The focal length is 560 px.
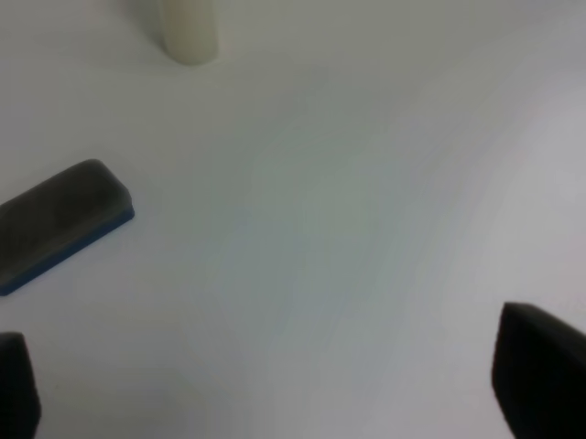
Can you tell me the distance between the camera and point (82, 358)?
10.29 inches

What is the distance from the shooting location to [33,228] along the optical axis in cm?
27.6

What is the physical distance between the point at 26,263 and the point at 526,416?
238mm

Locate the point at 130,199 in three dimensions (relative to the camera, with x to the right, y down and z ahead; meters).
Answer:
(-0.086, -0.009, 0.296)

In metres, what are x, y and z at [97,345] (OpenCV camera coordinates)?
(-0.093, 0.061, 0.267)

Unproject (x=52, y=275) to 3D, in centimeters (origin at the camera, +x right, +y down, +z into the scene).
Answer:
(-12.1, 3.0, 28.4)

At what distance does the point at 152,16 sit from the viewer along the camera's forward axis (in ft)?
1.270

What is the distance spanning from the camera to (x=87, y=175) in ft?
0.975

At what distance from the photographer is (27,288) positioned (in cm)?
27.8

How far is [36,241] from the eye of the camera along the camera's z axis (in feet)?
0.894

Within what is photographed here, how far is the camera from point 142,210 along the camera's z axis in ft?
0.996

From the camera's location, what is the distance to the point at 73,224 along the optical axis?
27.9 cm

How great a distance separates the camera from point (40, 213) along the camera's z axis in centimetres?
28.1

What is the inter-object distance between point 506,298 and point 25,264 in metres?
0.240

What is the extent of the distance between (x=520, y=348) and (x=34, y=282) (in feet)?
0.815
